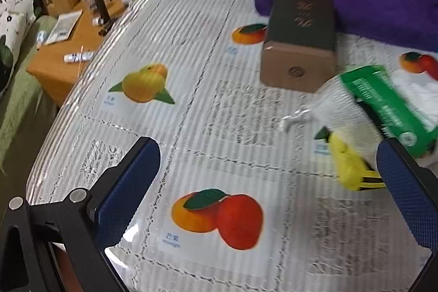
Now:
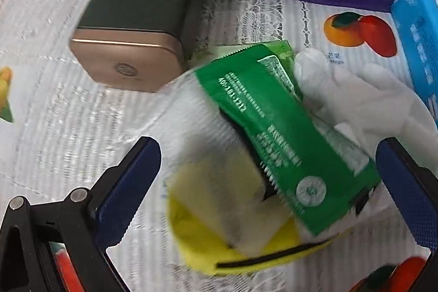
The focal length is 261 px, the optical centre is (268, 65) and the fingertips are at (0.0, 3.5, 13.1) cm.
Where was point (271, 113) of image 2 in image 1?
[384, 100]
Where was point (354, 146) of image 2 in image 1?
[426, 119]
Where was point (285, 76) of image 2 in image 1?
[388, 82]
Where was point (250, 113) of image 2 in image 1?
[373, 99]
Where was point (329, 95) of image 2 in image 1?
[410, 94]
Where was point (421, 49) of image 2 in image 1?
out of view
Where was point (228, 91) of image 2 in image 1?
[359, 87]
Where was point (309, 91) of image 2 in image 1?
[400, 91]
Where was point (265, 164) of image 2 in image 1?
[383, 125]
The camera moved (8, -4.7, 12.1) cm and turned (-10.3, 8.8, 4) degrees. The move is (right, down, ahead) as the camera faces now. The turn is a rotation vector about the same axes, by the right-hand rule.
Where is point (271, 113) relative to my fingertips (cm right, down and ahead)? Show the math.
Match in image 1: (384, 100)
Lens distortion: too large to triangulate
Depth by eye ≈ 14.9 cm
Right of the camera = (x − centre x) × depth / focal length = (271 − 268) × 14.9 / 261 = 0.2 cm
Down from the camera = (y − centre y) × depth / focal length = (113 − 65) × 14.9 / 261 = 2.7 cm
Offset = (right, down, depth) − fingertips = (0.2, 2.7, 14.9) − (0.0, 3.5, 13.1) = (0.2, -0.8, 1.8) cm
Between the fingers? no
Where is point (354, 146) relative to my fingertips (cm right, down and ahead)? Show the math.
Match in image 1: (426, 119)
Lens distortion: large, but it mostly cancels out here
Without the rotation = (426, 119) rotated by (10.3, -8.8, -4) degrees = (375, 60)
Parallax in y = 60 − 146 = -86 px
Pixels from centre = 60 − 65 = -5 px
Depth = (focal length × move down − pixels from centre × move ahead) / parallax = (261 × (-4.7) − (-5) × 12.1) / (-86) = (-1226.7 − (-60.5)) / (-86) = -1166.2 / (-86) = 13.6 cm
Right of the camera ≈ 4.8 cm
Down from the camera ≈ 4.6 cm
Offset = (right, down, depth) − fingertips = (4.8, 4.6, 13.6) − (0.0, 3.5, 13.1) = (4.8, 1.1, 0.5) cm
Between the fingers? maybe
